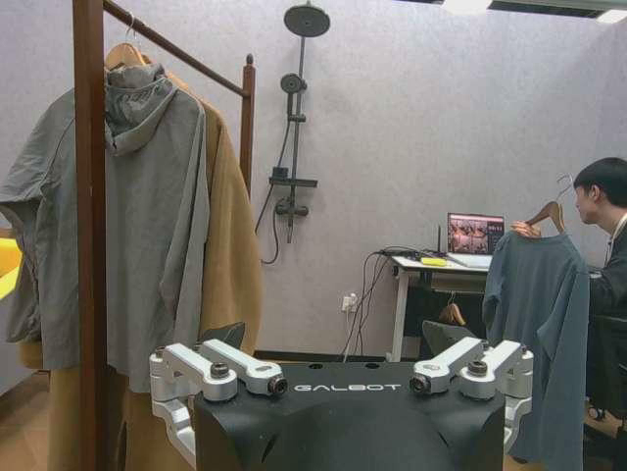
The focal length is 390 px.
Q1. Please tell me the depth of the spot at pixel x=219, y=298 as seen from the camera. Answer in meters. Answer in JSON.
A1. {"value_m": 0.758}

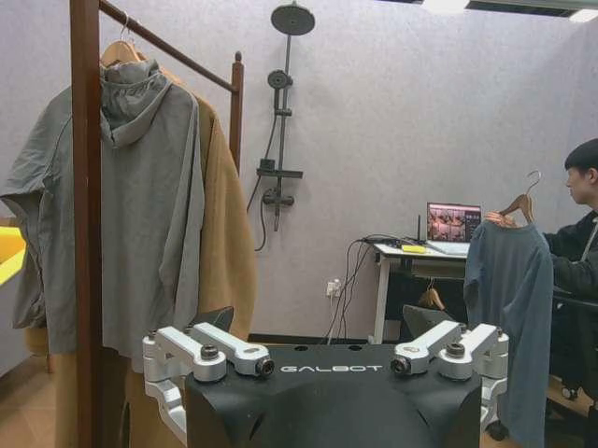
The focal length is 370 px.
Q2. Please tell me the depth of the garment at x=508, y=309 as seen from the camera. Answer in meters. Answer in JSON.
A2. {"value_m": 1.155}

